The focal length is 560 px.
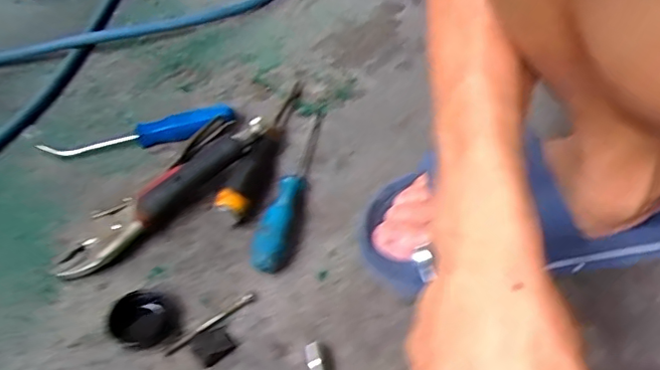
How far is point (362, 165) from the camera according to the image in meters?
0.532

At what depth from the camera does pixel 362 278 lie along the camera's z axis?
0.452 meters

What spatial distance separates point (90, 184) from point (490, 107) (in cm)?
40.7

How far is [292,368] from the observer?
1.329 ft

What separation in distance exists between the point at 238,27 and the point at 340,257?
373mm

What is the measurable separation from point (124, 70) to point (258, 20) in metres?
0.180

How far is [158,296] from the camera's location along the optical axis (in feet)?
1.459

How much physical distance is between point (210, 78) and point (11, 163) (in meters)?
0.222

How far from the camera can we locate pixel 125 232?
18.53 inches

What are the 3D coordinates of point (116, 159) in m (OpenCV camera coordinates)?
(-0.214, -0.026, 0.561)

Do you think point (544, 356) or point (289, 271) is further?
point (289, 271)

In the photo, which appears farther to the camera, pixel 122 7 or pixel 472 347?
pixel 122 7

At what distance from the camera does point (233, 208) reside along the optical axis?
1.569ft

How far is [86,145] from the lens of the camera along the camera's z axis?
0.559 meters

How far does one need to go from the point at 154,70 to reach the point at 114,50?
0.065 m

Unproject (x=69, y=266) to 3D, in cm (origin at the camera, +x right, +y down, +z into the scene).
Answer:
(-21.4, 6.7, 46.2)

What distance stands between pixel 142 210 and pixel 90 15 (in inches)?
16.24

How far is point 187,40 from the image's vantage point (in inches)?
27.45

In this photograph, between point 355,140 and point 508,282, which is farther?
point 355,140

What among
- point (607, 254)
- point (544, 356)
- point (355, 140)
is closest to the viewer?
point (544, 356)

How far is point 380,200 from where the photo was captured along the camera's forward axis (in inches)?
18.48

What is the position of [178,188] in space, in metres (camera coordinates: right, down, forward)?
(-0.132, 0.003, 0.490)

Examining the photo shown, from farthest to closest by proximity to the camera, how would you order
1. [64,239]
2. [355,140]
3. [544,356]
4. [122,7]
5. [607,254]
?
[122,7]
[355,140]
[64,239]
[607,254]
[544,356]
